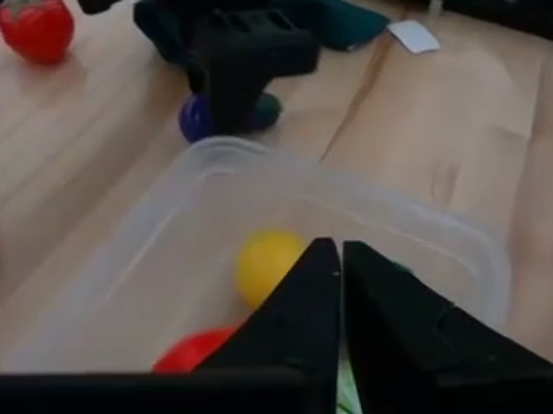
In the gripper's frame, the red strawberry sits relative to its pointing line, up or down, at 2.7 cm up.
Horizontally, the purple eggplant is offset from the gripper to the left.
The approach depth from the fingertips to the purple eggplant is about 25.8 cm.
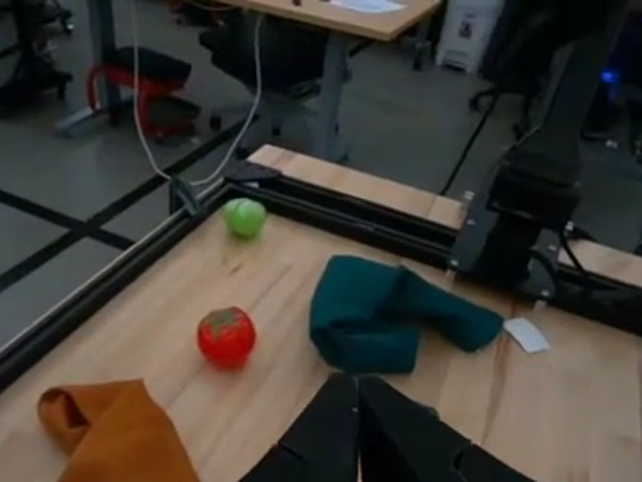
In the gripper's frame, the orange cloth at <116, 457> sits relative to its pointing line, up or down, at 16.9 cm down.
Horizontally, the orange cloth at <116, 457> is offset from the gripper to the left.
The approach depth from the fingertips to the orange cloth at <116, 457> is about 22.4 cm.
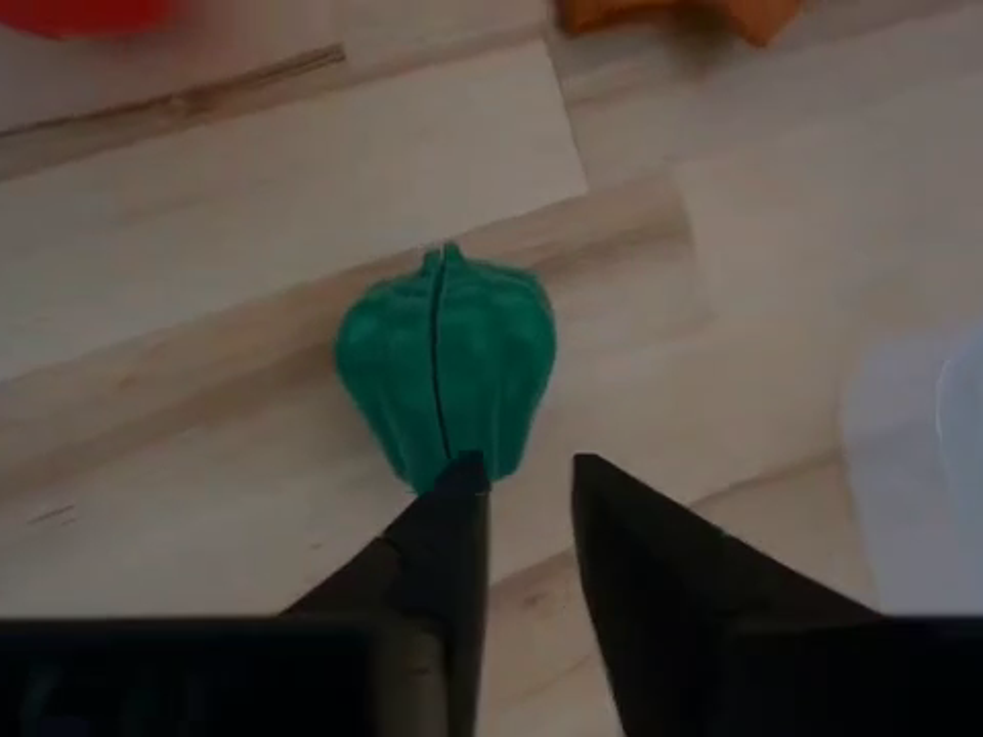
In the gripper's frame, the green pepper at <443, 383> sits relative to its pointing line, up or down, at 0.7 cm up.
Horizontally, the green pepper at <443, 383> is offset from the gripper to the left.
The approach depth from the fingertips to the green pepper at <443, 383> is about 3.1 cm.
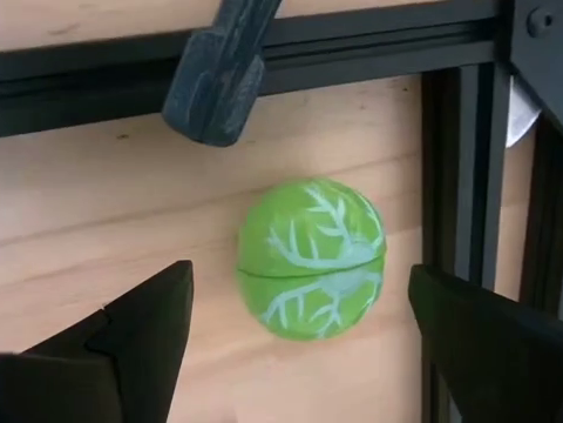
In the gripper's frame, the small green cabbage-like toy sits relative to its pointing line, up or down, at 0.5 cm up.
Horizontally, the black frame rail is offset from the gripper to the right.
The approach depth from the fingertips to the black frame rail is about 4.8 cm.
